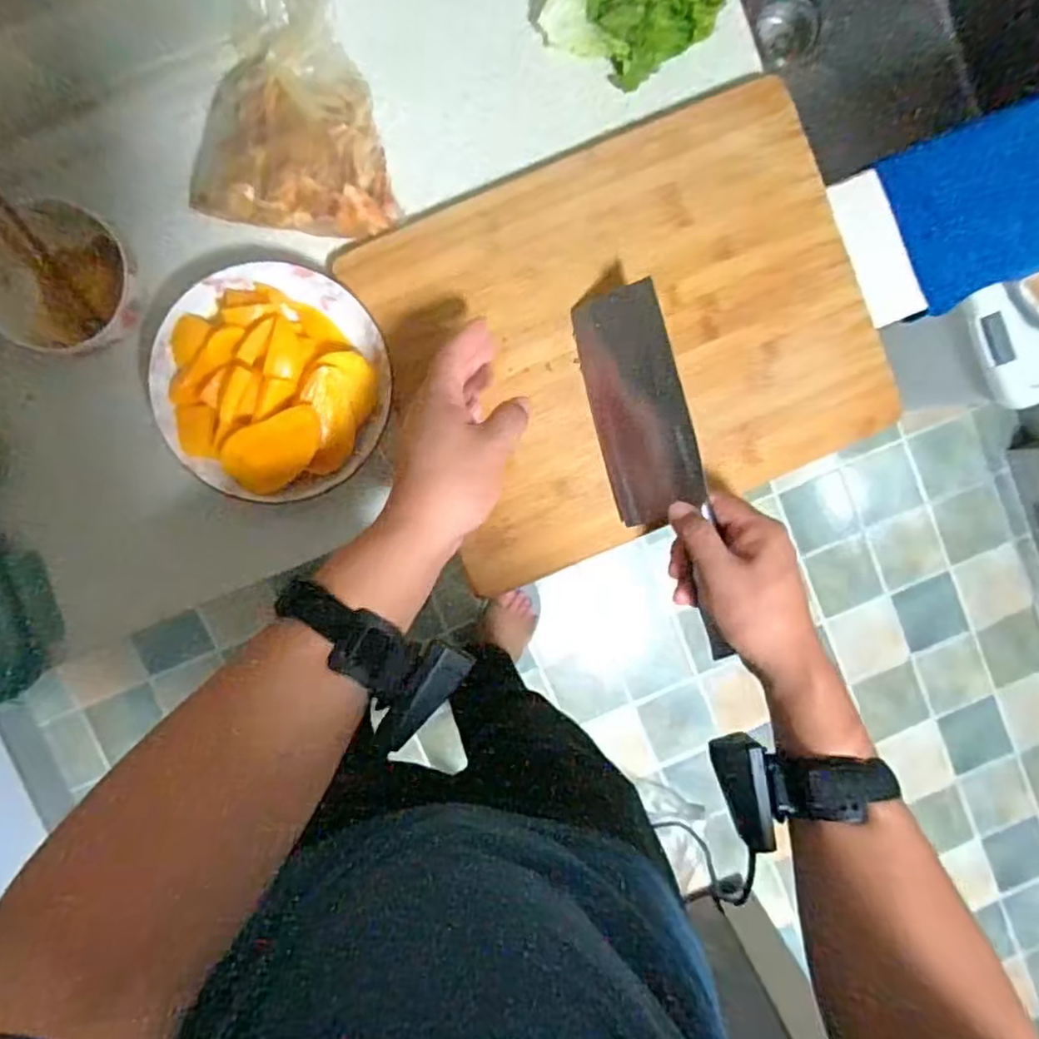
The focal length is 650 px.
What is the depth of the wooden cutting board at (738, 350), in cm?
51.3
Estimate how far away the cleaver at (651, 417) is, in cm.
51.1
